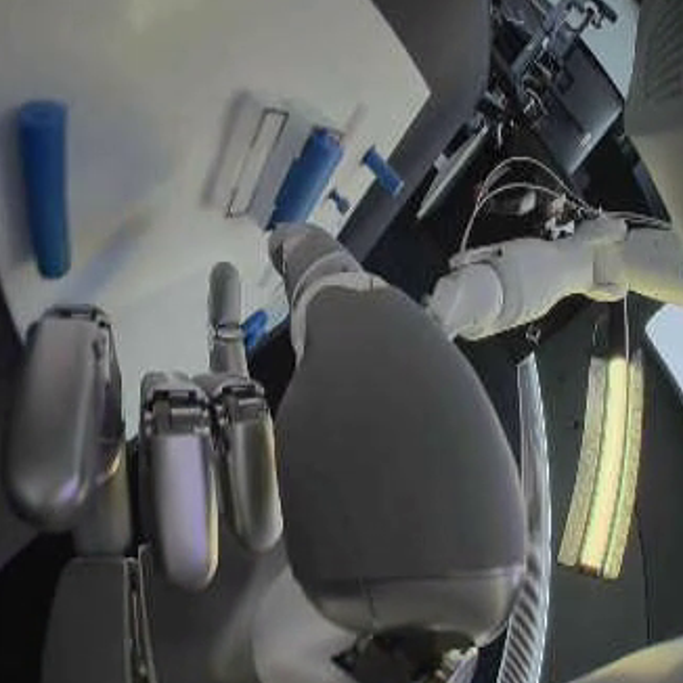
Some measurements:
1. Please report the distance between the lens and point (459, 107).
47.5 centimetres.
2. Please report the distance between the lens and point (386, 141).
28.7 centimetres.
3. Please report the distance between the lens and point (478, 271).
40.4 centimetres.
4. Please report the distance between the lens and point (149, 229).
11.3 centimetres.
5. Please report the distance between the lens and point (415, 103).
28.0 centimetres.
6. Please report the distance between the lens and point (80, 248).
8.2 centimetres.
7. is point (526, 317) further away than 25 centimetres from cam
True or false?
True.
8. Say how far point (415, 103) is from point (526, 317).
30.6 centimetres.
